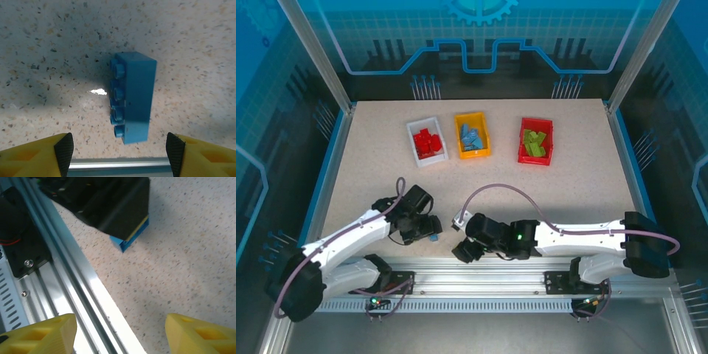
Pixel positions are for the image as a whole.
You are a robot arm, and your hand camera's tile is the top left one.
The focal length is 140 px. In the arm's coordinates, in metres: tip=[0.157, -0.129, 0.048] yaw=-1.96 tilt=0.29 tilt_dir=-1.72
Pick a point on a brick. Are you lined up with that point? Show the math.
Brick: at (138, 103)
Going straight down, the gripper lands at: (113, 124)
Error right in the image ≈ 0.015 m
Error up in the image ≈ 0.021 m
Image right, in the arm's axes = (cos(yaw), sin(yaw)) = (cos(-1.96), sin(-1.96)) = (-0.379, -0.925)
Image up, in the arm's axes = (-sin(yaw), cos(yaw)) = (0.925, -0.379)
Move = error right × image right + error up × image up = 0.015 × (-0.379, -0.925) + 0.021 × (0.925, -0.379) = (0.014, -0.022) m
New position = tip + move = (0.157, -0.129) + (0.014, -0.022) = (0.171, -0.151) m
Distance to move = √(0.014² + (-0.022)²) = 0.026 m
Lined up (within 0.02 m)? 0.026 ≥ 0.02, so no
